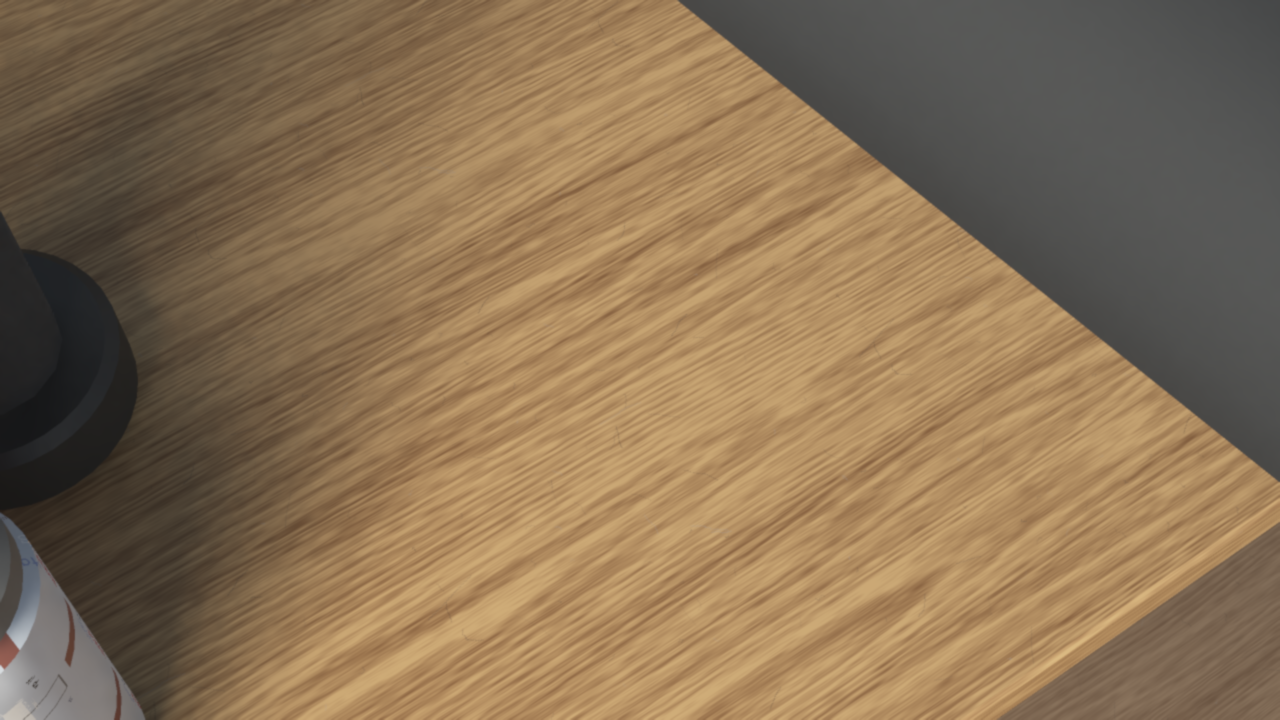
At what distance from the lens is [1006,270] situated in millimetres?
677

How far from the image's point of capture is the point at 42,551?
2.030ft

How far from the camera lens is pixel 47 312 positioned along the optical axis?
23.74 inches

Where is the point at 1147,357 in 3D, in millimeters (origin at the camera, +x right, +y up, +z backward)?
(50, 0, -181)

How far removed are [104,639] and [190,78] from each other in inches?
9.09

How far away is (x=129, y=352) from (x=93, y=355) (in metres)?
0.024

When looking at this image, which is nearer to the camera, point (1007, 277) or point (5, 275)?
point (5, 275)

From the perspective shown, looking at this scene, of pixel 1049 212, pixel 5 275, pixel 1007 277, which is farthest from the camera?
pixel 1007 277

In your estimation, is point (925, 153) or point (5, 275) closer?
point (925, 153)

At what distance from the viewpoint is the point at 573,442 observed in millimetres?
641

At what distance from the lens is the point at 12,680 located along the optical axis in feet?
1.539

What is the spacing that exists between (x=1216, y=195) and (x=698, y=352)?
0.497m

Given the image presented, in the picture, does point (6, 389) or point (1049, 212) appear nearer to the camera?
point (1049, 212)

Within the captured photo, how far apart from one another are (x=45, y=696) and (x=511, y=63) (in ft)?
1.079

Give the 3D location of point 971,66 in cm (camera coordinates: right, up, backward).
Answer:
(3.0, 2.6, -16.6)

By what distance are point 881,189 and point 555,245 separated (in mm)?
125

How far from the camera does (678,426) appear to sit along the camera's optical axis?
0.644 metres

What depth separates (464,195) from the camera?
69.2 centimetres

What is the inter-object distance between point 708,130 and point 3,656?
0.347 m

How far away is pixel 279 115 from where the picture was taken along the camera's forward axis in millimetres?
709

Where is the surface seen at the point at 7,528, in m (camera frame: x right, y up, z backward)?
(-0.161, -0.043, -0.471)

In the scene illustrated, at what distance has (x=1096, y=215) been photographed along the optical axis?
0.169 meters

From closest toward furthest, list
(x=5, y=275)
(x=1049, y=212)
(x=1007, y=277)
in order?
(x=1049, y=212) → (x=5, y=275) → (x=1007, y=277)
